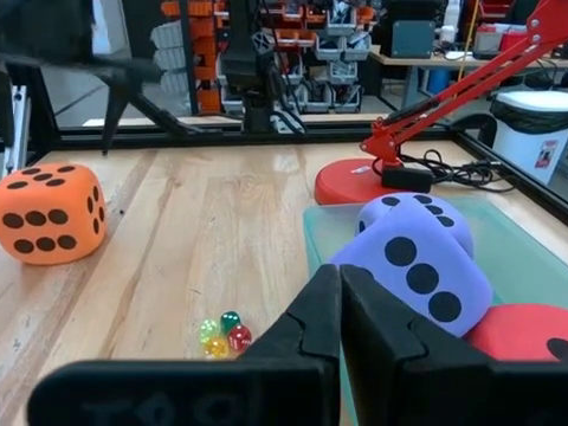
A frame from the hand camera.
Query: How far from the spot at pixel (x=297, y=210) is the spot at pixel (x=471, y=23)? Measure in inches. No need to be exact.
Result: 96
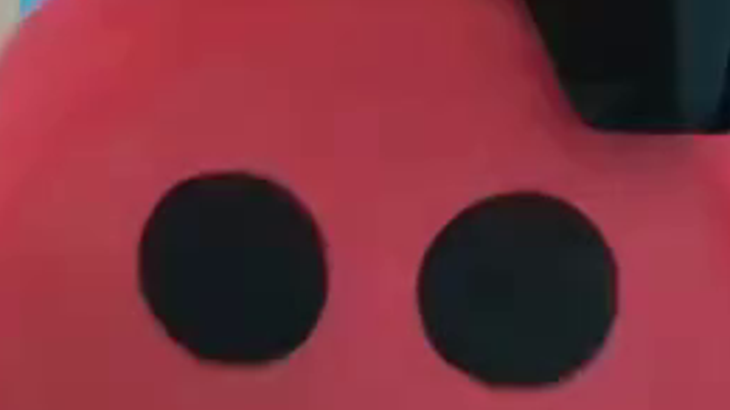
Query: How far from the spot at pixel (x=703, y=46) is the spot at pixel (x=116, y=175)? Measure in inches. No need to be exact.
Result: 2
